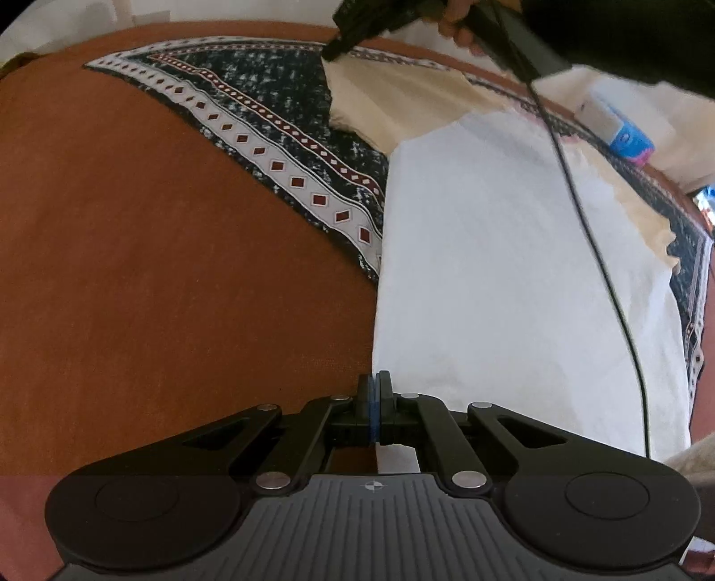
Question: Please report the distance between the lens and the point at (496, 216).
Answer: 233 mm from the camera.

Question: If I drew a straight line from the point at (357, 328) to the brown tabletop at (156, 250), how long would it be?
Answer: Looks like 122 mm.

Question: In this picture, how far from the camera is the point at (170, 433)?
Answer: Roughly 128 mm.

